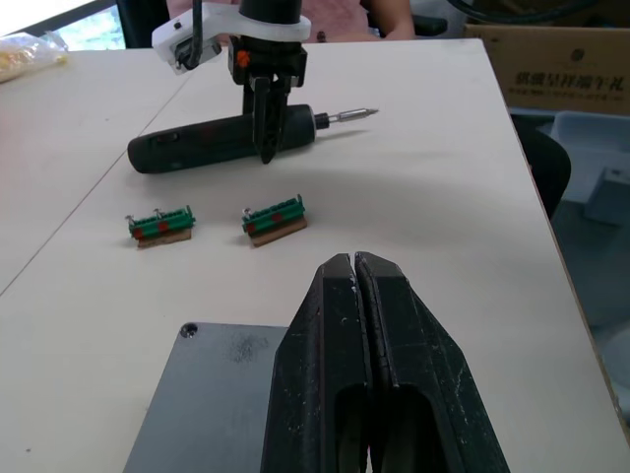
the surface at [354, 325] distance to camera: 67 mm
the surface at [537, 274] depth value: 255 mm
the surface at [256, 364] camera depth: 163 mm
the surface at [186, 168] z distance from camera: 370 mm
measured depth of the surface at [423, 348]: 63 mm
